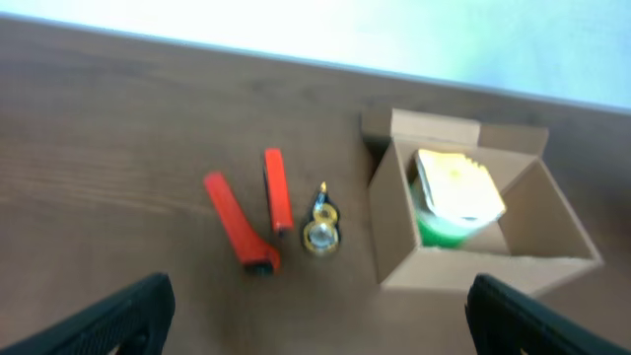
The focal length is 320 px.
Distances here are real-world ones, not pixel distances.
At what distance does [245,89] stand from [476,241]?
40.6cm

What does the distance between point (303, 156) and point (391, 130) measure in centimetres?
13.4

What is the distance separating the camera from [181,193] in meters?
0.38

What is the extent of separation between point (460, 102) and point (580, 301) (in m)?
0.38

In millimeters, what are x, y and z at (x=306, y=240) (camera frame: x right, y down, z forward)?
(-14, 70, 362)

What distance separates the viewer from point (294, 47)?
0.59 meters

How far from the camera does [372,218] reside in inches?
15.71

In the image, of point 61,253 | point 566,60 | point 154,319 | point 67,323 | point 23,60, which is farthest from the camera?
point 566,60

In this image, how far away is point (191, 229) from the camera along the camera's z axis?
0.35m

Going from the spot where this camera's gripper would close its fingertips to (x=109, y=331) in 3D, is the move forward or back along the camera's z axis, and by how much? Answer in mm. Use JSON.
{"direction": "back", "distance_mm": 27}

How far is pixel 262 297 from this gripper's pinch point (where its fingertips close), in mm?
249

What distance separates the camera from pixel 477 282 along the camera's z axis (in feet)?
0.30

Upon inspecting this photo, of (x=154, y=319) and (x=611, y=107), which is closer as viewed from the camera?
(x=154, y=319)

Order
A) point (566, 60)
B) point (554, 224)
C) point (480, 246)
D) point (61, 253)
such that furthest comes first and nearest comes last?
point (566, 60) > point (480, 246) > point (554, 224) > point (61, 253)

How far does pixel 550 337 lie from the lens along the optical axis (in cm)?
6.3

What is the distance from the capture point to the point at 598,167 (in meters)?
0.57

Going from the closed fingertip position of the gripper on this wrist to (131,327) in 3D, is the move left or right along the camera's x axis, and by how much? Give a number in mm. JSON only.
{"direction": "left", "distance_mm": 44}

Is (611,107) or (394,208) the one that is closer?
(394,208)

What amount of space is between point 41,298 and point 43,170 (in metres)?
0.15

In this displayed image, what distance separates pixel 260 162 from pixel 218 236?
119mm

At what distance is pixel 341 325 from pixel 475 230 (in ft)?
0.56

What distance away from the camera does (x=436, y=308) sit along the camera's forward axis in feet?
1.15

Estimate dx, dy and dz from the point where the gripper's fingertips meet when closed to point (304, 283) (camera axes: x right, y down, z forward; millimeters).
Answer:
(-14, 78, 244)

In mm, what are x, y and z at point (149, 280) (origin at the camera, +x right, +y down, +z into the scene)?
(-45, 27, 85)

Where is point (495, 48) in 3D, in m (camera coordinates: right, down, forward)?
(0.333, -0.244, 0.597)

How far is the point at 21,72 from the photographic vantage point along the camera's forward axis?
0.45 m
